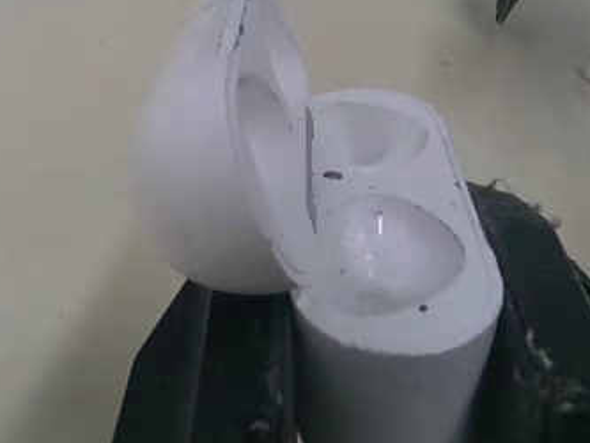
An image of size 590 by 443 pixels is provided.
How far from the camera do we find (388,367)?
0.063 meters

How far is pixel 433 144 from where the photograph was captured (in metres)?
0.084

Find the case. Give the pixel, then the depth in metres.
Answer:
[372,289], 0.067 metres

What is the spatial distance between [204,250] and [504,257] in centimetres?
3.0

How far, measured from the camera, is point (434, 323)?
0.063m

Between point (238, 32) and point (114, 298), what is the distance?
10.4 cm

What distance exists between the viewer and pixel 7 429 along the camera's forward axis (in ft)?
0.451

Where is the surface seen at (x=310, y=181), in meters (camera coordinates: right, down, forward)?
(0.002, -0.004, 0.078)

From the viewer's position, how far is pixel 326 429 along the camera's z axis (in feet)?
0.236

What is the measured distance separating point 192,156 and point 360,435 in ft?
0.104

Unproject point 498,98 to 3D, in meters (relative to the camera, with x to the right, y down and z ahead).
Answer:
(0.077, -0.046, 0.257)

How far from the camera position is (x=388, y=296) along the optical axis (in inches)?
2.61

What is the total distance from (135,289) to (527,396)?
0.118 meters

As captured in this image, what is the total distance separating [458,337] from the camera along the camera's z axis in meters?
0.062

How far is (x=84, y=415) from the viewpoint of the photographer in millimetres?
142

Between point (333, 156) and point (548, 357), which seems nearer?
point (548, 357)

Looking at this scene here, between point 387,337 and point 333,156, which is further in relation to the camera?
point 333,156
